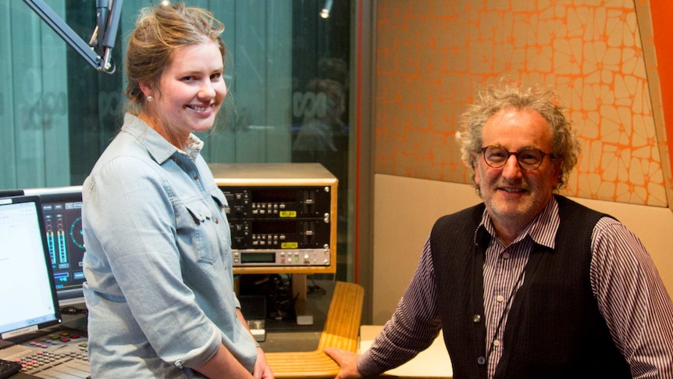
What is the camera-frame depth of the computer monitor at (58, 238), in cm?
193.3
